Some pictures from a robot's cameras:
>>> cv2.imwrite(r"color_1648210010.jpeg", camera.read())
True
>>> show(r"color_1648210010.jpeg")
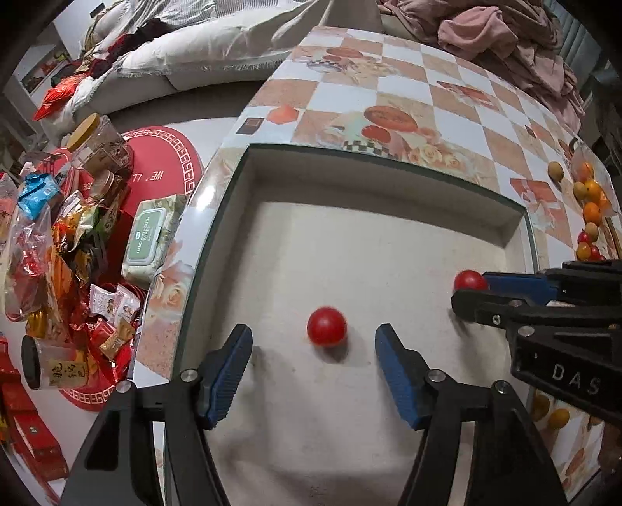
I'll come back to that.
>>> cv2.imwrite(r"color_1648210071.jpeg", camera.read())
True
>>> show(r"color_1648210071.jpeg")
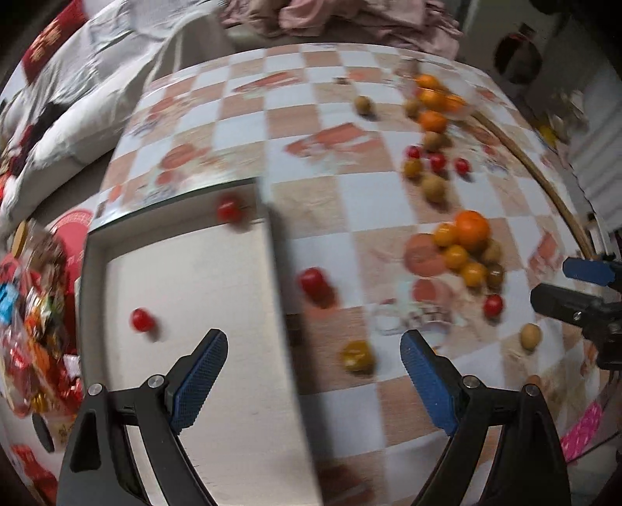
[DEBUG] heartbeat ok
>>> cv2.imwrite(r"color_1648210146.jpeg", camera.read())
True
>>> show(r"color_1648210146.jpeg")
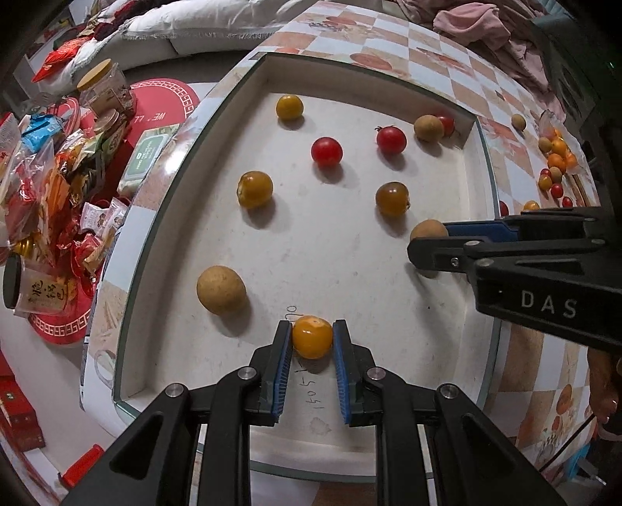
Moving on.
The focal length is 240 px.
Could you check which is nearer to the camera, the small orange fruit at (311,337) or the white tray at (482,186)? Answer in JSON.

{"estimate": "small orange fruit"}

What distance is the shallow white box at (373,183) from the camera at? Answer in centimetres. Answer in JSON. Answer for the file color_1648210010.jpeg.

{"estimate_cm": 15.4}

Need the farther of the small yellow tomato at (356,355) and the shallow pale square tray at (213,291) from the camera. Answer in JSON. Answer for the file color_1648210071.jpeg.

{"estimate": "shallow pale square tray"}

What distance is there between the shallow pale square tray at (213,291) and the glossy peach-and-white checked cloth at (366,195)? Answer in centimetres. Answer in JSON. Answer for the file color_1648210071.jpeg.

{"estimate_cm": 16.3}

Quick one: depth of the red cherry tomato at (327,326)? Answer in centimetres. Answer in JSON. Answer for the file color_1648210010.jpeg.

{"estimate_cm": 11.8}

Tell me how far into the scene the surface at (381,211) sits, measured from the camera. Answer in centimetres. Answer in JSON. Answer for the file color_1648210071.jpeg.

{"estimate_cm": 21.3}

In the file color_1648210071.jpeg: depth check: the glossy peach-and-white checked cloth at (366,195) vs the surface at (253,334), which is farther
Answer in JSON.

{"estimate": "glossy peach-and-white checked cloth at (366,195)"}

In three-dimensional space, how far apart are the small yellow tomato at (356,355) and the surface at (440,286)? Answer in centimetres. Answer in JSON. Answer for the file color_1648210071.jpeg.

{"estimate_cm": 9.8}

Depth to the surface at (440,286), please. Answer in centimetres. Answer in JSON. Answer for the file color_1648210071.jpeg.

{"estimate_cm": 19.1}

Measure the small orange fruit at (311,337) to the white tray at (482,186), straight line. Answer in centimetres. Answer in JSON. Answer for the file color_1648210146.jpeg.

{"estimate_cm": 17.4}

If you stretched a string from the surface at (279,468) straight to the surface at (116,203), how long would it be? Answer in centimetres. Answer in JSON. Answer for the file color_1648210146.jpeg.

{"estimate_cm": 42.3}

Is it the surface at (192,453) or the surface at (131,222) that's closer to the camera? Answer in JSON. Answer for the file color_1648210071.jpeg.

{"estimate": "surface at (192,453)"}

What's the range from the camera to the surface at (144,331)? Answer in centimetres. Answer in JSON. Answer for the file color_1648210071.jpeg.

{"estimate_cm": 16.6}

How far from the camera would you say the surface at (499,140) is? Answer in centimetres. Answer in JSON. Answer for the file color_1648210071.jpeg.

{"estimate_cm": 25.4}

